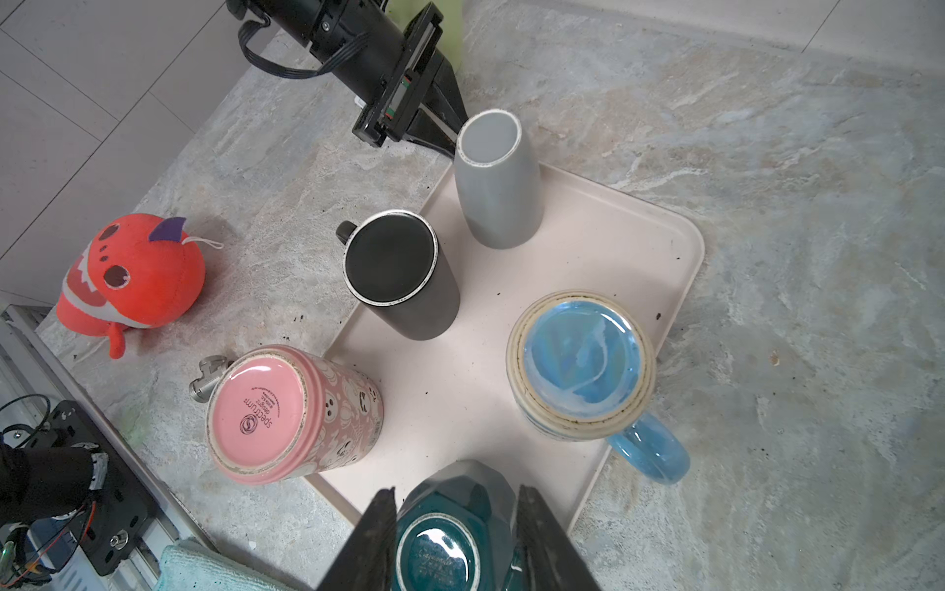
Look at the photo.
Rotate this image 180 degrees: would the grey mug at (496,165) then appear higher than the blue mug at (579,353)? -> No.
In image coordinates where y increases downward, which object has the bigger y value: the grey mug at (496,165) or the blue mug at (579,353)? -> The blue mug.
